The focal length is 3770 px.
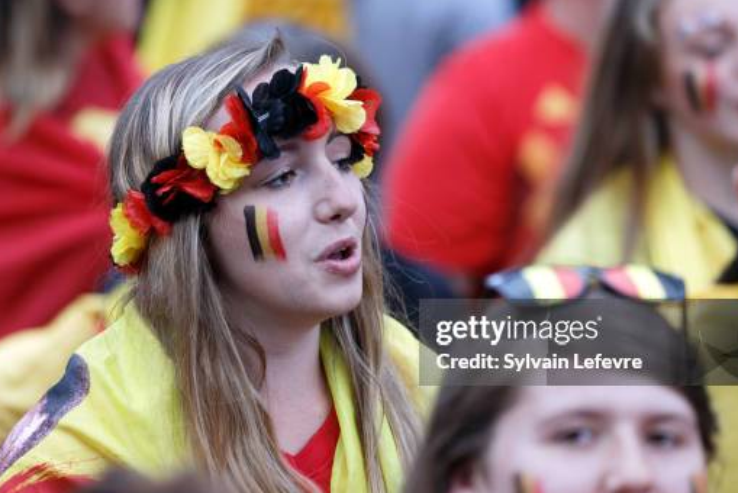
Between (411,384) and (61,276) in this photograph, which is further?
(61,276)

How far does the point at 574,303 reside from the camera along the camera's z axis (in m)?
4.92

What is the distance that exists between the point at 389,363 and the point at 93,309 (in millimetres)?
1945

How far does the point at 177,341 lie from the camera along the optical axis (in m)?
5.46

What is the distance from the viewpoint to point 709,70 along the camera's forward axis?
29.2 feet

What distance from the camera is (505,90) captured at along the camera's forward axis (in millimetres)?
11191

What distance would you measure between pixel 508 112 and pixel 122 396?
19.1ft

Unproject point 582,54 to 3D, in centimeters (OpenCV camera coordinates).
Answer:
(65, -59, 1149)

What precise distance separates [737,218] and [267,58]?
336 centimetres

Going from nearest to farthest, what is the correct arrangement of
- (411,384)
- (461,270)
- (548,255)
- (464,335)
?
(464,335)
(411,384)
(548,255)
(461,270)

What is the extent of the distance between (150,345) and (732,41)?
365cm

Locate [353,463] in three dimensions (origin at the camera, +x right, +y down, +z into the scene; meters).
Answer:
(-0.02, 0.31, 5.47)

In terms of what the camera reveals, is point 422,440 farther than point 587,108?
No

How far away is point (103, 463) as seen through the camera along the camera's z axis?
208 inches

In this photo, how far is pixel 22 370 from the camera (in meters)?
7.18

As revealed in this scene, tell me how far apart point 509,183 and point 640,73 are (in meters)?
1.75

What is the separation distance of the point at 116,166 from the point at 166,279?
27cm

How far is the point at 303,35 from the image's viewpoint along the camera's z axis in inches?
325

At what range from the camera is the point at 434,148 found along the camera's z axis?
11.1 m

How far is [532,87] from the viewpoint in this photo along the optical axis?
1122 centimetres

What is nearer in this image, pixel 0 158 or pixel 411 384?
pixel 411 384

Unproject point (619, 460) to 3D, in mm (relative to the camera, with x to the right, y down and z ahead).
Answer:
(295, 252, 4432)

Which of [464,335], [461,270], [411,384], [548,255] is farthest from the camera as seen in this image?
[461,270]
